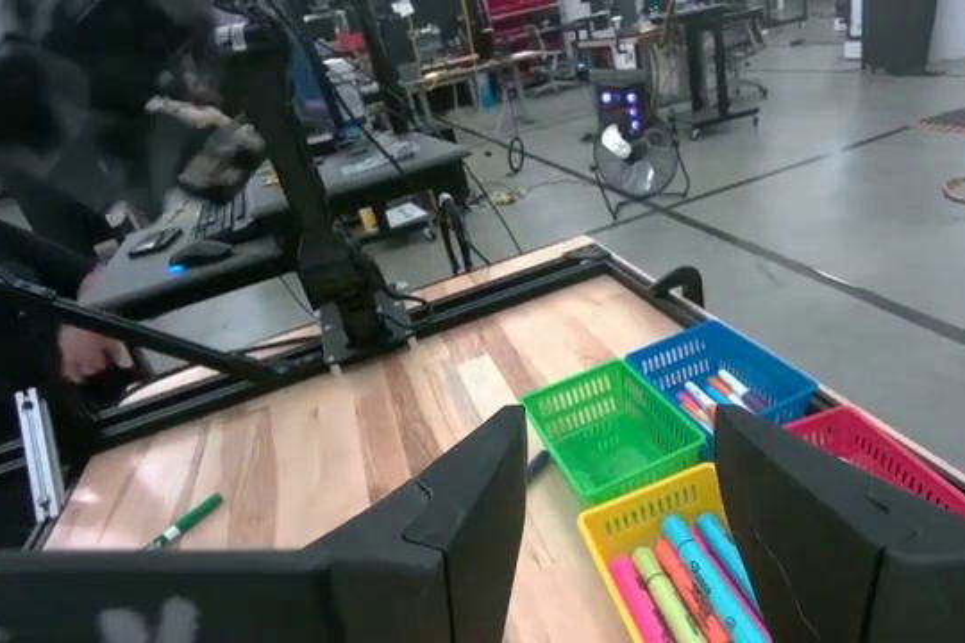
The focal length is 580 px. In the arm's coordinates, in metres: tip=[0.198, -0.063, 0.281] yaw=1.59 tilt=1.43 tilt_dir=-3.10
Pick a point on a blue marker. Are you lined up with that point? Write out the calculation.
Blue marker: at (676, 529)
Going straight down, the gripper lands: below the picture
Error right in the picture ≈ 0.034 m
Error up in the picture ≈ 0.205 m
Picture right, in the arm's axes = (cos(yaw), sin(yaw)) = (cos(1.59), sin(1.59)) = (-0.019, 1.000)
Picture up, in the arm's axes = (-sin(yaw), cos(yaw)) = (-1.000, -0.019)
Move = error right · picture right + error up · picture up = 0.034 · (-0.019, 1.000) + 0.205 · (-1.000, -0.019) = (-0.206, 0.030) m
Goal = tip + move = (0.198, -0.063) + (-0.206, 0.030) = (-0.008, -0.033) m
Distance to move = √((-0.206)² + 0.030²) = 0.208 m
Lined up (within 0.02 m)? 0.208 ≥ 0.02, so no
